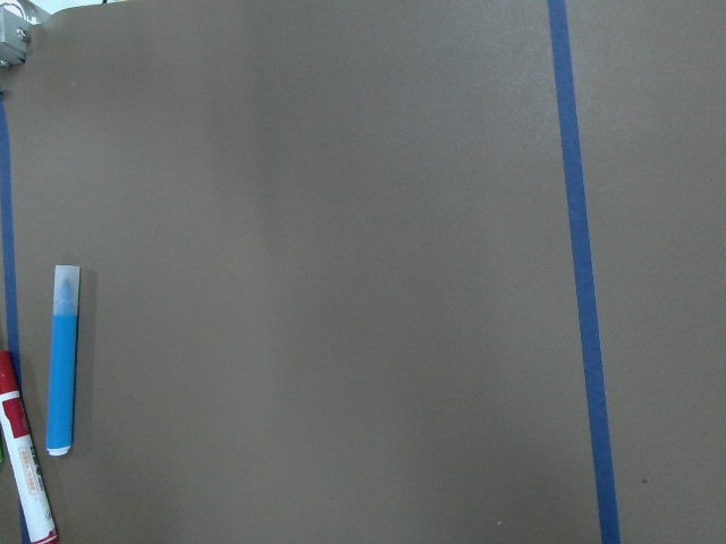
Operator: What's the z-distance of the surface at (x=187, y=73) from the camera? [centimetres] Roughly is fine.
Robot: 37 centimetres
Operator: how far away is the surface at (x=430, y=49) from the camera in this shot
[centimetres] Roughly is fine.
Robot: 33 centimetres
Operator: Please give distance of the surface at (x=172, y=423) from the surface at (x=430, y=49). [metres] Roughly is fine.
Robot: 0.30 metres
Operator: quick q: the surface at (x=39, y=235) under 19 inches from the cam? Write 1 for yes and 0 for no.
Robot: 1
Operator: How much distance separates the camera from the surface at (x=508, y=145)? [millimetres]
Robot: 319 millimetres
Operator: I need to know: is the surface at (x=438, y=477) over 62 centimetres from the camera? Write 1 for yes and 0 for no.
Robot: 0
